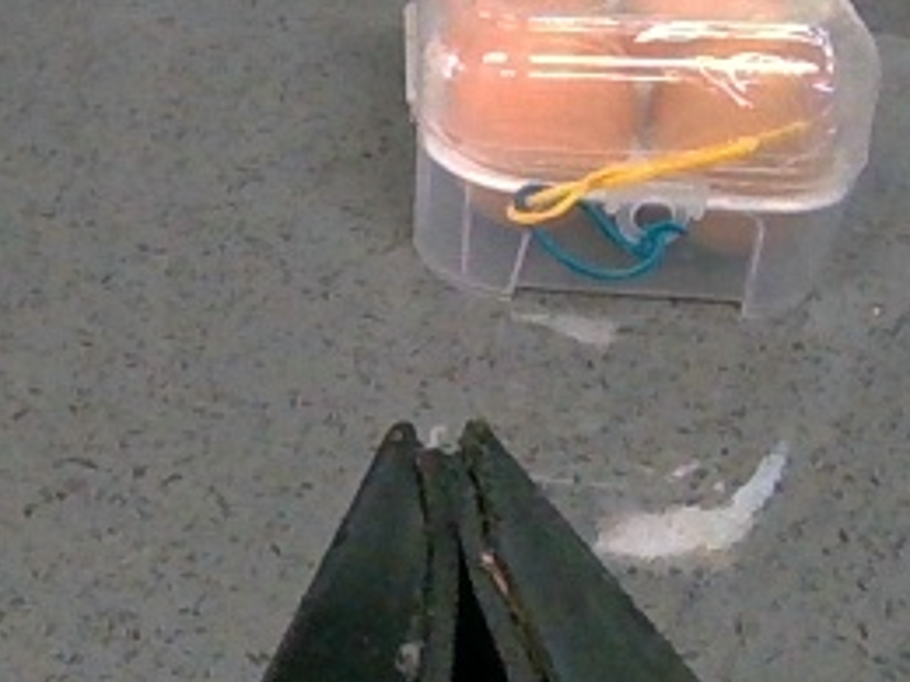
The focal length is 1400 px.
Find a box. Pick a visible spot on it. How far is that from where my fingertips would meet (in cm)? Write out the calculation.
Where the fingertips would meet: pixel (415, 476), depth ~ 10.2 cm
Box: pixel (638, 64), depth ~ 29.6 cm
Forward = object depth - fingertip depth = 29.6 - 10.2 = 19.4 cm
Right of the fingertips ~ 6.4 cm
Down from the fingertips ~ -4.6 cm
Total distance = sqrt(forward**2 + right**2 + down**2) = sqrt(19.4**2 + 6.4**2 + (-4.6)**2) = 20.9 cm
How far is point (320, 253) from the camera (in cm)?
32.6
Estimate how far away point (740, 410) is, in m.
0.288
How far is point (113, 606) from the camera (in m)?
0.237
